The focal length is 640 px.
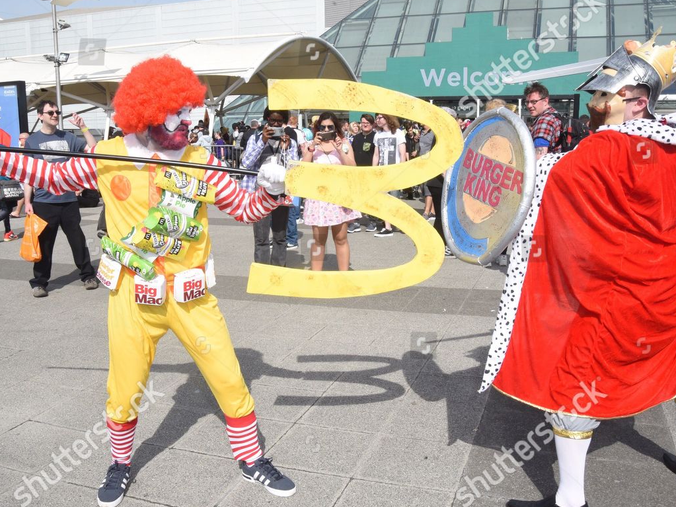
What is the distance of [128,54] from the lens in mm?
25803

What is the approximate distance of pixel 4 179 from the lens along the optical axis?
32.8ft

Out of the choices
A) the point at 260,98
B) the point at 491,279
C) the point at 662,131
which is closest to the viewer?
the point at 662,131

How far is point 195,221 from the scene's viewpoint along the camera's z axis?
2794 millimetres

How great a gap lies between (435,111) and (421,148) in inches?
342

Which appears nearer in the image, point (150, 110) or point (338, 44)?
point (150, 110)

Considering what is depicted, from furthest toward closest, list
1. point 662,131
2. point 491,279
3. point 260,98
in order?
point 260,98
point 491,279
point 662,131

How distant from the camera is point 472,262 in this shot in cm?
300

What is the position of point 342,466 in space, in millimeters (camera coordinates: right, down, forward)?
(21, 1036, 3152)

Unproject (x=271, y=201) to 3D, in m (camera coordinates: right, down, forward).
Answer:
(-0.30, -0.23, 2.83)

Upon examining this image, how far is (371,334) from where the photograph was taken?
17.2 feet

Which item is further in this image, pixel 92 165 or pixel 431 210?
pixel 431 210

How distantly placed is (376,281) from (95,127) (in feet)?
133

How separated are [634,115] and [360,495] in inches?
79.3

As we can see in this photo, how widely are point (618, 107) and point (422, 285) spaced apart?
4.21 metres

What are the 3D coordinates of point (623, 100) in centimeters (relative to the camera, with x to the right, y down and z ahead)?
(119, -64, 274)

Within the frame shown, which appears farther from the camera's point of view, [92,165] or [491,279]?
[491,279]

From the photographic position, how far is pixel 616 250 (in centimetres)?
251

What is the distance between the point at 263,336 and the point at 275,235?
98.0 inches

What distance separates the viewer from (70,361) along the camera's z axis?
463 centimetres

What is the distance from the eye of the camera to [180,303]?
278cm

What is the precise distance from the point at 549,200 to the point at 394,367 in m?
2.15

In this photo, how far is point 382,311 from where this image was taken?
19.4 feet
